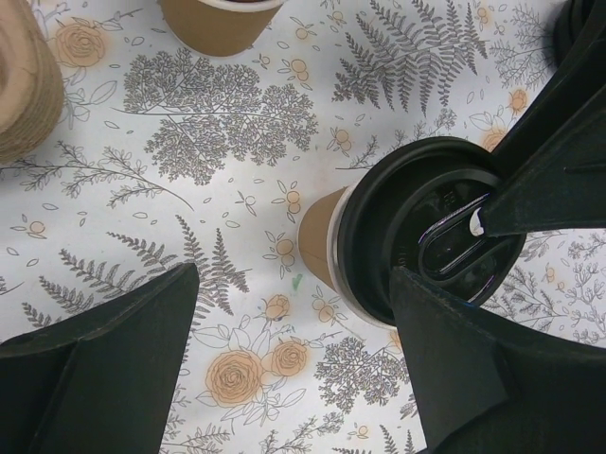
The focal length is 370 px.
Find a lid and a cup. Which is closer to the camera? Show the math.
Lid: at (409, 212), depth ≈ 14.6 cm
Cup: at (215, 27), depth ≈ 19.3 cm
Compare the depths: 14.6 < 19.3
Answer: lid
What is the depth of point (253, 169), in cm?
26.2
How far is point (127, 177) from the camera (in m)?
0.237
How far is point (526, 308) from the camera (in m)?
0.346
